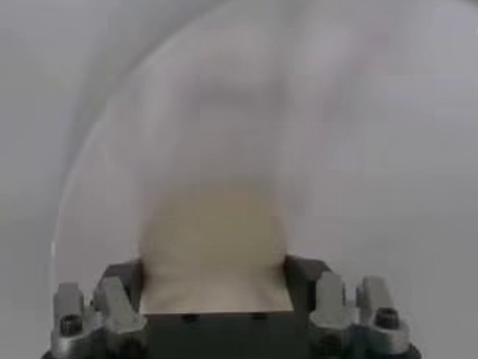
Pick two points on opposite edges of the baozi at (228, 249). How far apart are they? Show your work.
Physical span ≈ 7.1 cm
Edges: (140, 249), (286, 249)
Span in the image = 286 - 140 = 146 px
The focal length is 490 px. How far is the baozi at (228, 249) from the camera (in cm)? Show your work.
Distance from the camera = focal length × physical span / span in the image = 490 × 7.1 / 146 = 23.8 cm
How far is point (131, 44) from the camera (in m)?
0.286
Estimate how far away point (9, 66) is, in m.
0.281
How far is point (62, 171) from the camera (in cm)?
28.0
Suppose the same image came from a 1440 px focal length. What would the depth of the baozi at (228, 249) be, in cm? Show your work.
Distance from the camera = focal length × physical span / span in the image = 1440 × 7.1 / 146 = 70.0 cm
